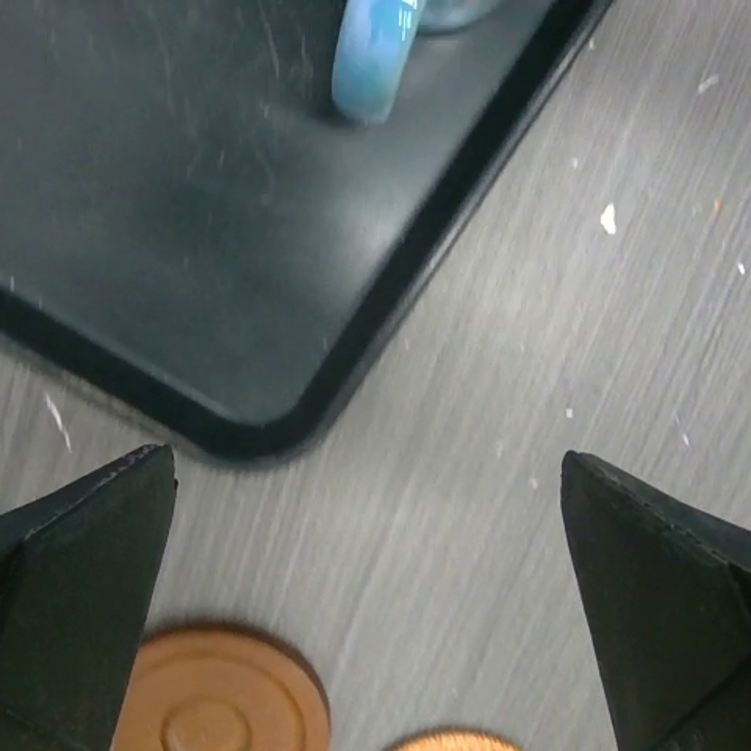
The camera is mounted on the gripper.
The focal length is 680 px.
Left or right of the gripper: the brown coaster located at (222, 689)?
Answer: left
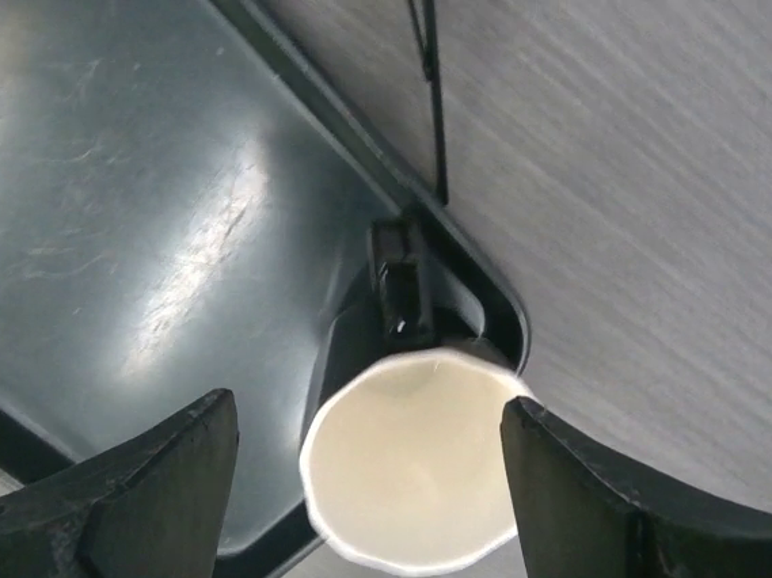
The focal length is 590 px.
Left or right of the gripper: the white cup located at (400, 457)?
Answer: right
